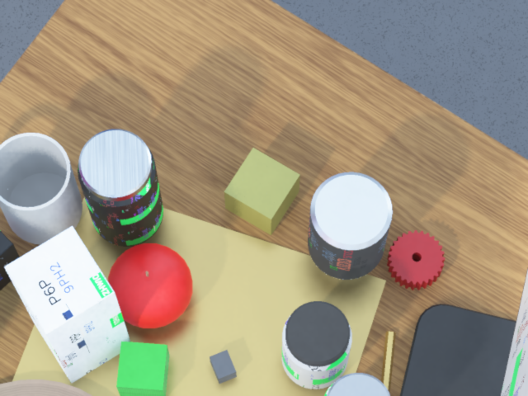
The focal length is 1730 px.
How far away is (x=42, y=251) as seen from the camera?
4.785ft

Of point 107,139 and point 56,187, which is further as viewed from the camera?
point 56,187

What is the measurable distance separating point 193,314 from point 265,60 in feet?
0.885

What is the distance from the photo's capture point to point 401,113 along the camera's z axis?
1712 mm

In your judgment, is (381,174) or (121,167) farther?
(381,174)

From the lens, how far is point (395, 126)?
1.707m

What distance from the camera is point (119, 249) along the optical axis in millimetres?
1667

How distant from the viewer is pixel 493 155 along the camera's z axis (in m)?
1.698

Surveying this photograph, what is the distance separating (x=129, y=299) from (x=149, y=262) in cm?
3.8

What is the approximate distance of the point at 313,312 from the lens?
1.540 metres

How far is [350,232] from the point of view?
61.31 inches

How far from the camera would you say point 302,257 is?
166.4cm

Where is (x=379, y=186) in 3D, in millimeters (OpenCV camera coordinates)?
(104, -11, 1572)

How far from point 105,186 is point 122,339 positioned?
0.157 metres

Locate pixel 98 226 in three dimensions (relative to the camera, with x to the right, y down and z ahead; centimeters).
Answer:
(-15.6, 2.7, 163.1)

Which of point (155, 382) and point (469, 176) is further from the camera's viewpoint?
point (469, 176)

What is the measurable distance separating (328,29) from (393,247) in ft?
3.102
